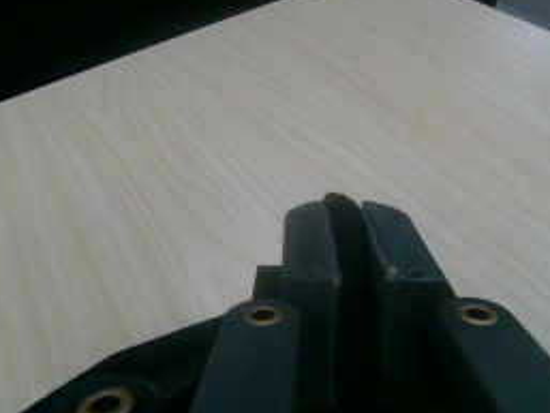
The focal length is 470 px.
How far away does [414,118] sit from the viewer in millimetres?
323

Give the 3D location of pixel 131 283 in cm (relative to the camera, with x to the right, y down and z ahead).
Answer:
(-8.0, 4.3, 26.6)

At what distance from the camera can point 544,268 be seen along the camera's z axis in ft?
0.773

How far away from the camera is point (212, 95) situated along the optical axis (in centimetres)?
37.5

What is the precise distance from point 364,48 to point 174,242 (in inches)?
9.28

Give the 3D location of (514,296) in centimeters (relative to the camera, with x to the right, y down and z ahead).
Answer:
(12.1, 4.5, 22.8)

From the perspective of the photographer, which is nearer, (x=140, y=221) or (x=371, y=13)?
(x=140, y=221)

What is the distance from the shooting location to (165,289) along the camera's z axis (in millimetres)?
260

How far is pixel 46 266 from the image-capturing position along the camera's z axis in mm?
282

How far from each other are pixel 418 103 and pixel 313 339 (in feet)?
0.949

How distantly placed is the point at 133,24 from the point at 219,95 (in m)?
0.396

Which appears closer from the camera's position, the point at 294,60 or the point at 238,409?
the point at 238,409

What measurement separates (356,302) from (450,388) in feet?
0.075

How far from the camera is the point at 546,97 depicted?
1.053 ft

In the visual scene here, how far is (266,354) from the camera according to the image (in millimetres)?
63

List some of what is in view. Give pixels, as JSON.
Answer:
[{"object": "cloth", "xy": [339, 210]}]

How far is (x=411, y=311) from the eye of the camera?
0.253 ft

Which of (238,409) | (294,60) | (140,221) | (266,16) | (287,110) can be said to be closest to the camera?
(238,409)
